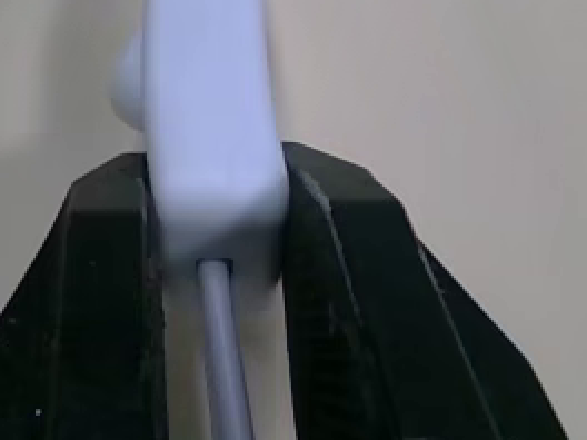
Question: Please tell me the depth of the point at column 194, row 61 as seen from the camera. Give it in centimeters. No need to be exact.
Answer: Close to 9 centimeters.

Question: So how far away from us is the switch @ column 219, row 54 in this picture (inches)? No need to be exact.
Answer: About 4 inches from the camera.

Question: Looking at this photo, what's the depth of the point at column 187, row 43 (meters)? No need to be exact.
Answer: Looks like 0.09 meters.

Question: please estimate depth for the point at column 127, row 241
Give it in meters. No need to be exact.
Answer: About 0.07 meters.

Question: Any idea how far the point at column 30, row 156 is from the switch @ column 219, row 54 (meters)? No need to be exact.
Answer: 0.04 meters or so.

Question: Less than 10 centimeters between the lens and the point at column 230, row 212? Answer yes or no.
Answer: yes

